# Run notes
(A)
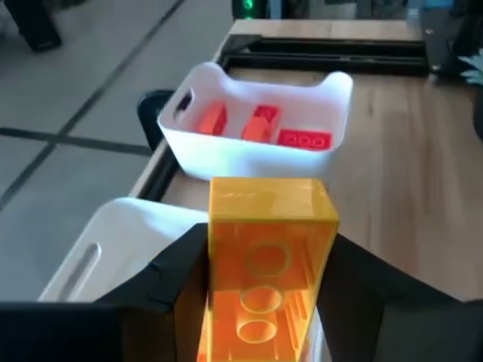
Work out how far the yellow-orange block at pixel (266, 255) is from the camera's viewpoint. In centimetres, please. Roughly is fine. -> 8
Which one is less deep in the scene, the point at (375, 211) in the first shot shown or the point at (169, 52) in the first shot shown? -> point at (375, 211) in the first shot shown
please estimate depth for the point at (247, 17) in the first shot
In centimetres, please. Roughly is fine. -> 222
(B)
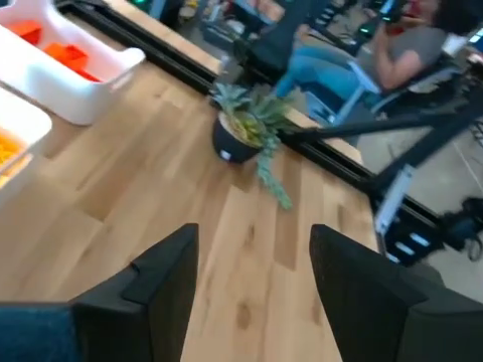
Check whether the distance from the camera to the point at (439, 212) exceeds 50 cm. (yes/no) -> Yes.
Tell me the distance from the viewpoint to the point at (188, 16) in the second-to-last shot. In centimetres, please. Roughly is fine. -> 288
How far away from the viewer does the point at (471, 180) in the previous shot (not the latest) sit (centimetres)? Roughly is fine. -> 36
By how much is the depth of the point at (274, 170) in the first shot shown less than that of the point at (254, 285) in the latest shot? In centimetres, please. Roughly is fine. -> 8
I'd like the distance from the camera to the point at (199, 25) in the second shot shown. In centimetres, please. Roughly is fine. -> 245
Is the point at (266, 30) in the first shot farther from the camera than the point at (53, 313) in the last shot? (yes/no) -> Yes.
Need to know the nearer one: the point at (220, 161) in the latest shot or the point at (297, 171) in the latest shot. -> point at (220, 161) in the latest shot
